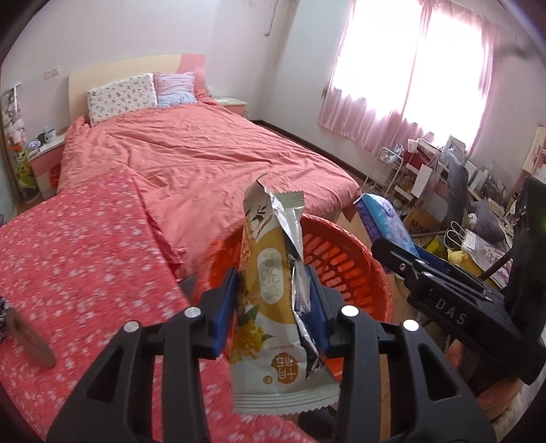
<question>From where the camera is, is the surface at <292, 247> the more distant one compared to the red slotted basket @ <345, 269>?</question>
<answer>Nope</answer>
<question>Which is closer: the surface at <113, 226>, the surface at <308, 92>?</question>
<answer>The surface at <113, 226></answer>
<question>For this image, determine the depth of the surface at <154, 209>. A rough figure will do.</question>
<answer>0.61 meters</answer>
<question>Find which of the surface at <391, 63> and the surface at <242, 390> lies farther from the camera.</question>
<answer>The surface at <391, 63></answer>
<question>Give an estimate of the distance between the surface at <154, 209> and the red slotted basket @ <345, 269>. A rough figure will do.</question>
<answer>0.59 meters</answer>
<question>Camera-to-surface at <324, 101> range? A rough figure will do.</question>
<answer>2.16 meters</answer>
